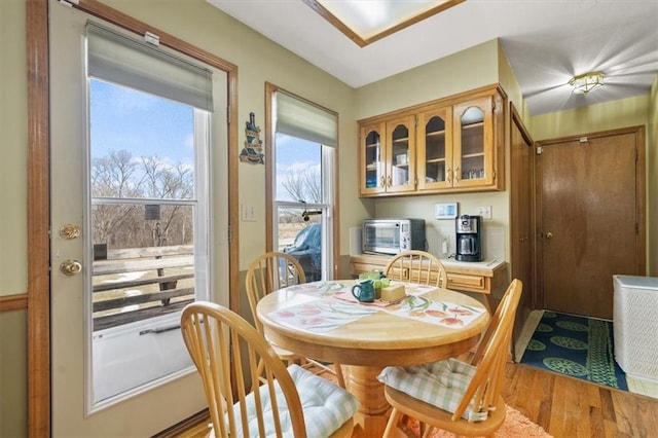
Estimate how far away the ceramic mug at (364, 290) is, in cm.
143.6
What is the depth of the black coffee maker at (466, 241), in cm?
246.1
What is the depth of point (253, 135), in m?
2.09
